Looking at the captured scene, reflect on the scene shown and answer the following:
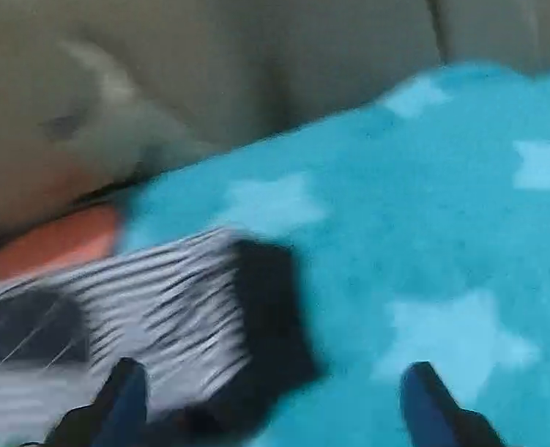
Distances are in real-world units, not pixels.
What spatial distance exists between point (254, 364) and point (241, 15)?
19.0 centimetres

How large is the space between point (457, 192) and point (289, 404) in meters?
0.122

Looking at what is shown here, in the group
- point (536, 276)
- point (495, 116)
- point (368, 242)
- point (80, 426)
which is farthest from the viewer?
point (495, 116)

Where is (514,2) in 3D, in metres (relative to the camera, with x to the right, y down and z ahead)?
(0.149, -0.140, 0.230)

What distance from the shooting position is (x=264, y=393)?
0.153 m

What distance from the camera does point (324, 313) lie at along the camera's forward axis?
0.180m

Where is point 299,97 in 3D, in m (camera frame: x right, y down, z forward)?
(0.016, -0.082, 0.284)

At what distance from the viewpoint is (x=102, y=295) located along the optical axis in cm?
21.0

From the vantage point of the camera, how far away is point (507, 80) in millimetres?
244

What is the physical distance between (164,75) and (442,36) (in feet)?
0.565

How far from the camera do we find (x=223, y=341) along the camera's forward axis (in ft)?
0.519

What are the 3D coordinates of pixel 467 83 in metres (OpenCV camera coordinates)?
(0.117, -0.086, 0.249)

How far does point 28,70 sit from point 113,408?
0.171m

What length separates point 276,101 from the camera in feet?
0.932

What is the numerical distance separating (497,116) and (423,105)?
44mm

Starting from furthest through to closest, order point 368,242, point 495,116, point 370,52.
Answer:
1. point 370,52
2. point 495,116
3. point 368,242

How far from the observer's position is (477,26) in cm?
24.5

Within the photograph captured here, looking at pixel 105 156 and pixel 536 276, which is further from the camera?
pixel 105 156

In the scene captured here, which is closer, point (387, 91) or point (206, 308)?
point (206, 308)

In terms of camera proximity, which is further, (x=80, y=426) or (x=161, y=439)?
(x=161, y=439)

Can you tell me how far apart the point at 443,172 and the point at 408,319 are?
0.081m

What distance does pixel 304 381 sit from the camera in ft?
0.532

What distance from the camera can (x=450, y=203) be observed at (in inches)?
7.73
